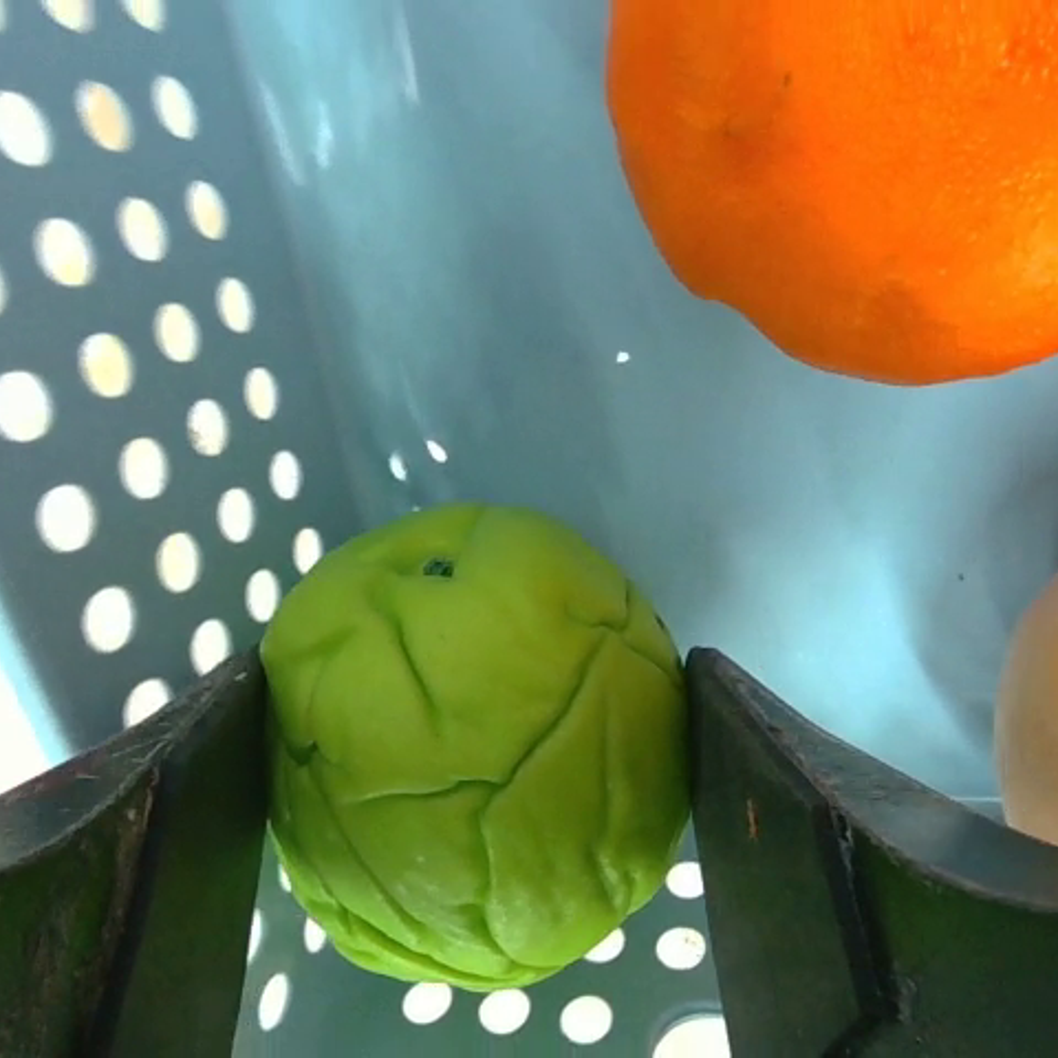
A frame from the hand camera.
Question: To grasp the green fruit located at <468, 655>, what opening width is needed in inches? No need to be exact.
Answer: 2 inches

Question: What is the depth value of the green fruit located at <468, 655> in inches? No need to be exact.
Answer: 5 inches

